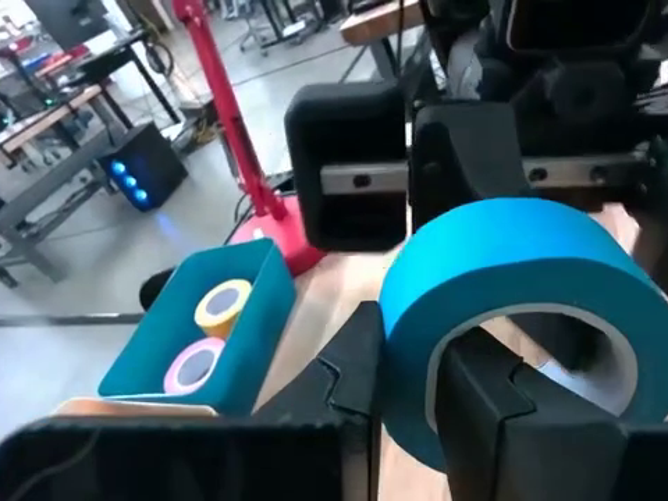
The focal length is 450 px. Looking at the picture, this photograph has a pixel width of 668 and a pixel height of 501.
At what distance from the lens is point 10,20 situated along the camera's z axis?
3.655 meters

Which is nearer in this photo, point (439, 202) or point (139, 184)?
point (439, 202)

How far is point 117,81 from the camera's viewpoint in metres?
3.918

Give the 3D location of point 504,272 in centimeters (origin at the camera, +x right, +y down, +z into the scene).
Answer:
(2.7, 0.3, 7.0)

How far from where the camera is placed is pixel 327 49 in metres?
4.356

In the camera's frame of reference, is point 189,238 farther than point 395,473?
Yes

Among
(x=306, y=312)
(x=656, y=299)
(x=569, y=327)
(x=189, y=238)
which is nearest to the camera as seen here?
(x=656, y=299)

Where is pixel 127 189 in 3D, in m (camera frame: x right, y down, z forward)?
(-1.433, -0.421, 3.235)

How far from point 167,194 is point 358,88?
11.338 ft

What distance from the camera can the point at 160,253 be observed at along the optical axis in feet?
8.876

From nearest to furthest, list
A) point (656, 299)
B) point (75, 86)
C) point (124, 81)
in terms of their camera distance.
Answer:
1. point (656, 299)
2. point (75, 86)
3. point (124, 81)

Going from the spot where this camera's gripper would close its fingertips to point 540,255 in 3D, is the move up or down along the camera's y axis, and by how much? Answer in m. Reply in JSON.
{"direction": "up", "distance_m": 0.019}

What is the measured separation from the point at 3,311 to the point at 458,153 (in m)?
3.616

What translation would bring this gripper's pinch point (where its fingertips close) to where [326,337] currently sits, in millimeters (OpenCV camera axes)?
(-24, 61, 314)

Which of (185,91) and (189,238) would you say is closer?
(189,238)

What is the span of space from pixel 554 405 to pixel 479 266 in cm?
2.3

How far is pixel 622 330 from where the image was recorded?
73 millimetres

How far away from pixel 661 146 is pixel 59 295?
3247 mm

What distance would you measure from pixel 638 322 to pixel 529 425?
0.032 metres

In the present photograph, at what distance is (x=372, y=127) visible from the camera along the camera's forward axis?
0.143 metres

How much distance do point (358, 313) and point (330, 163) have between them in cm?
6.8

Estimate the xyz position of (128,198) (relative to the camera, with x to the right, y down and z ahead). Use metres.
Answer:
(-1.453, -0.370, 3.302)

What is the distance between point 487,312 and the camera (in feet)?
0.242

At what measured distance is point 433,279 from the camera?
0.075m

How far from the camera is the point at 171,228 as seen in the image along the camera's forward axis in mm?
2922

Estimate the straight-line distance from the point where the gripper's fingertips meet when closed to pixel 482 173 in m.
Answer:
0.048

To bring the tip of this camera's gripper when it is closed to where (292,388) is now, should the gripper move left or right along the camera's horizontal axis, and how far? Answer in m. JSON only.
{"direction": "left", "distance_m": 0.023}
